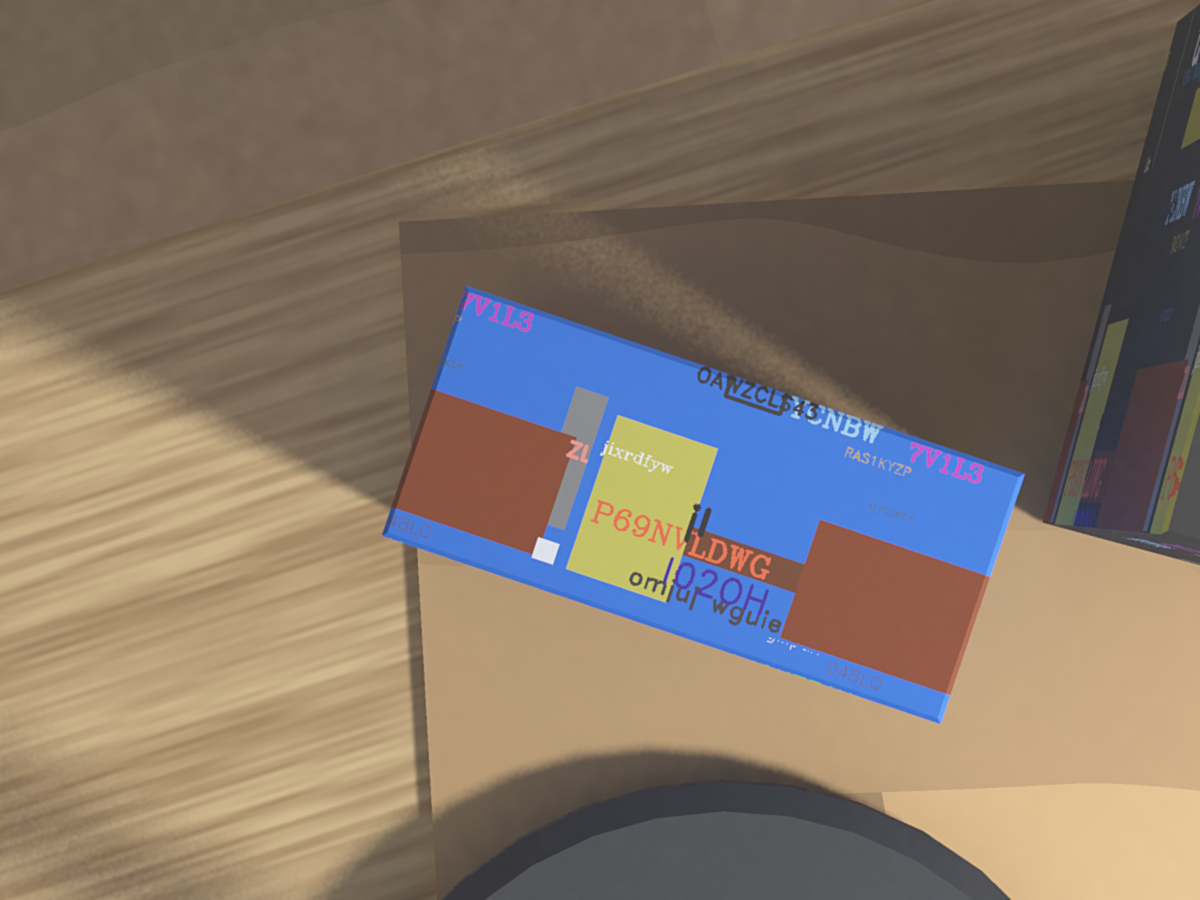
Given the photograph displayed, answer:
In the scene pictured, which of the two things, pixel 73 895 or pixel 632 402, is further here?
pixel 73 895

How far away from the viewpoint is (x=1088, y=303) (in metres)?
0.848

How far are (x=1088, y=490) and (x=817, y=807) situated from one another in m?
0.089

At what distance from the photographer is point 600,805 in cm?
83.4

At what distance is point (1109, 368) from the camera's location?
80.2 cm

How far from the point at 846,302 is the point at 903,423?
25 mm

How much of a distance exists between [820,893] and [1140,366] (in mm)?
132

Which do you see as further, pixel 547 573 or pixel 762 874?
pixel 762 874

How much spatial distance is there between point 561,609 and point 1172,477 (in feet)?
0.656

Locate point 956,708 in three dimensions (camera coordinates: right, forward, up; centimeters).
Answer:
(6.7, 84.7, -4.9)

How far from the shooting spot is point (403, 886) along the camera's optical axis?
850mm

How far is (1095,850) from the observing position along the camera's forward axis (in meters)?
0.847

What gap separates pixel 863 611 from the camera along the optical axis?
2.249 feet

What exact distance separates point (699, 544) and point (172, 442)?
192 millimetres

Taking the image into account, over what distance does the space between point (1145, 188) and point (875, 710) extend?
4.38 inches

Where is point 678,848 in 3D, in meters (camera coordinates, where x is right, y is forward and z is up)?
(0.015, 0.829, -0.074)

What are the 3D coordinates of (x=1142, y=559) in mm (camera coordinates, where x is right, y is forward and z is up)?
(103, 848, -21)

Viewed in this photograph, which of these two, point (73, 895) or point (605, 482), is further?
point (73, 895)

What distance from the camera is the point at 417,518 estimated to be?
685 mm

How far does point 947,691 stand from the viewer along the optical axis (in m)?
0.685

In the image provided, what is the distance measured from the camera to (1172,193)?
77.6 centimetres
